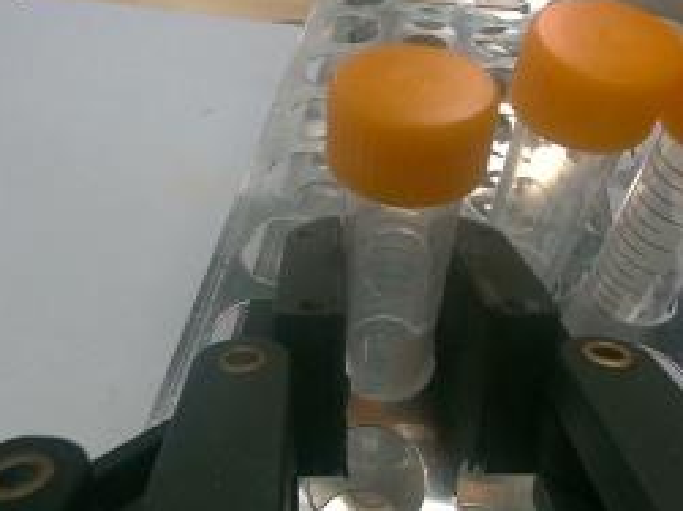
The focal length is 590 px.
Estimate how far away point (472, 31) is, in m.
0.184
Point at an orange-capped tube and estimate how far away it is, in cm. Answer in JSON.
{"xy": [414, 99], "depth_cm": 6.0}
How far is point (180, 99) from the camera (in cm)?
28.0
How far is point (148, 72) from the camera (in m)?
0.294
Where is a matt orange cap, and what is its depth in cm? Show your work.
Location: (602, 53)
Endpoints: (523, 48), (663, 100)
Apparent span = √((663 − 523)² + (100 − 48)²) = 149 px
True span ≈ 1.9 cm
Distance = focal length × true span ÷ apparent span = 590 × 1.9 ÷ 149 = 7.5 cm
